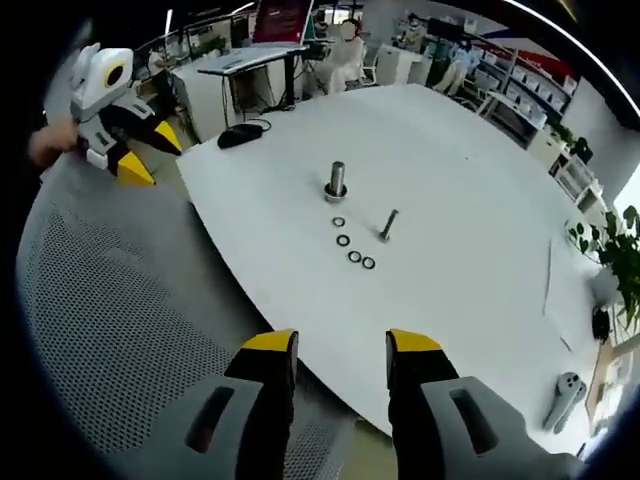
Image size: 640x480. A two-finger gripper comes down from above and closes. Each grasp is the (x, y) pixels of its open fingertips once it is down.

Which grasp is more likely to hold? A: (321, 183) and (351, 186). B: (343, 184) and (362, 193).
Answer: A

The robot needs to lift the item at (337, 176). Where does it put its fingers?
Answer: [[327, 177], [346, 184]]

